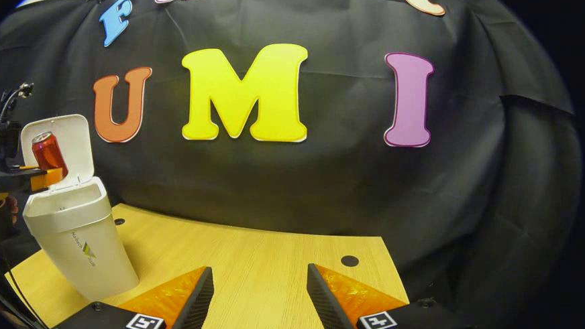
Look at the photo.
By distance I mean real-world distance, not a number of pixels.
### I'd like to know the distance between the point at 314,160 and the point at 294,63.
~11 inches

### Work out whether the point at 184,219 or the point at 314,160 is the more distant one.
The point at 184,219

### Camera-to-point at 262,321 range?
~13 inches

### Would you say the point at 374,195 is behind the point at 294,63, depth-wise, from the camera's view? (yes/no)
Yes

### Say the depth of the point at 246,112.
~20 inches

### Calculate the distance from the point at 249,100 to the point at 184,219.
~21 inches

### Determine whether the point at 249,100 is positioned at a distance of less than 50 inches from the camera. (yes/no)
Yes

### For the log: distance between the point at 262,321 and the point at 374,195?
~18 inches

